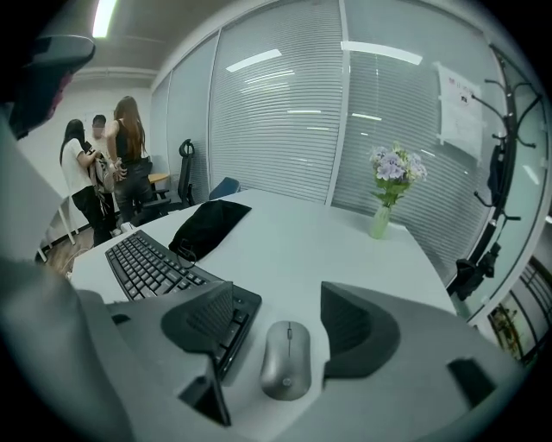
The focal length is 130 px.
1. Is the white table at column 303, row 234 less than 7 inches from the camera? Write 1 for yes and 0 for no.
0
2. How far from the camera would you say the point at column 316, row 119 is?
22.5 inches.
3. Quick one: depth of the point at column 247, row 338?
5.7 inches.
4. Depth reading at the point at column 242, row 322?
5.9 inches.
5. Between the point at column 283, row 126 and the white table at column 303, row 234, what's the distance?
25.6 inches.
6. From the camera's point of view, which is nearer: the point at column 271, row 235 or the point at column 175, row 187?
The point at column 271, row 235.
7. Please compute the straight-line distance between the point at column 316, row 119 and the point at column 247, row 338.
33.9 inches.
